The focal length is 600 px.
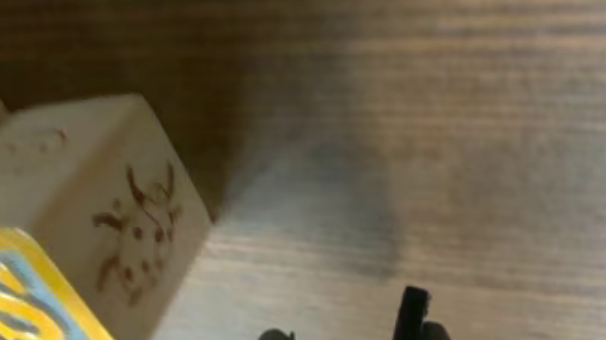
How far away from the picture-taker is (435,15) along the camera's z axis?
0.243ft

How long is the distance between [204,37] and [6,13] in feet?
0.11

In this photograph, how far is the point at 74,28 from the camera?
9.2 centimetres

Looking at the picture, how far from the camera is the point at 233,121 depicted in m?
0.10

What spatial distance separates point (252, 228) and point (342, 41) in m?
0.04

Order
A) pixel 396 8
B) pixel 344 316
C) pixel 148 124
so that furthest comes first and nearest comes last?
1. pixel 344 316
2. pixel 148 124
3. pixel 396 8

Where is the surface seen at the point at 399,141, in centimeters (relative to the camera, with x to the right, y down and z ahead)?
(1.4, -0.4, 8.8)

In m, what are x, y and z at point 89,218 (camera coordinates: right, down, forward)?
(-0.030, 0.007, 0.084)

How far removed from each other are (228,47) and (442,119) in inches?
1.27

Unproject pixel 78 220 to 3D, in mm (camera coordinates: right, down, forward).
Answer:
(-30, 7, 82)

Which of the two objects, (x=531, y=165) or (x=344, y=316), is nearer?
(x=531, y=165)

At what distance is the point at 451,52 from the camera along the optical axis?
0.252ft

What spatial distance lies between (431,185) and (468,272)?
0.79 inches

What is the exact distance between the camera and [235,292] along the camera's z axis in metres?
0.12

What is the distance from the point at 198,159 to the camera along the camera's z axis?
103mm

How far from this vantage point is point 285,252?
112 millimetres

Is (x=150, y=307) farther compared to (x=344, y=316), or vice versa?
(x=344, y=316)

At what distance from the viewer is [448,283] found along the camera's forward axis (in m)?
0.10

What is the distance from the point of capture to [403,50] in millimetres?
78

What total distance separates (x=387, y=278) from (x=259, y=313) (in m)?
0.03

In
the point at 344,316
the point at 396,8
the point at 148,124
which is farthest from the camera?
the point at 344,316

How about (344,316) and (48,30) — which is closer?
(48,30)
